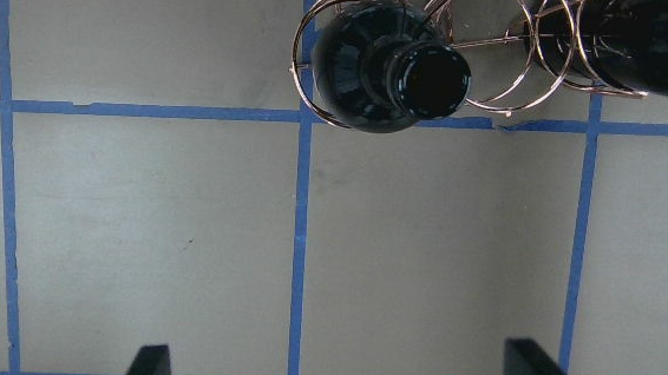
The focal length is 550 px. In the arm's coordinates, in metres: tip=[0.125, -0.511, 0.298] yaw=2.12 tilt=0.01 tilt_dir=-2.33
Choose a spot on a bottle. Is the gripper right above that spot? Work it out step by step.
Bottle: pixel (388, 74)
Spot straight below the gripper: (309, 191)
Gap right in the image ~ 0.025 m
Gap up in the image ~ 0.083 m
Image right, in the arm's axes = (cos(yaw), sin(yaw)) = (cos(2.12), sin(2.12)) = (-0.522, 0.853)
Image up, in the arm's axes = (-sin(yaw), cos(yaw)) = (-0.853, -0.522)
Move = gap right * image right + gap up * image up = 0.025 * (-0.522, 0.853) + 0.083 * (-0.853, -0.522) = (-0.084, -0.022) m
Target = tip + move = (0.125, -0.511) + (-0.084, -0.022) = (0.041, -0.533) m
Length of the move = sqrt((-0.084)**2 + (-0.022)**2) = 0.087 m
Lined up (within 0.02 m)? 0.087 >= 0.02, so no
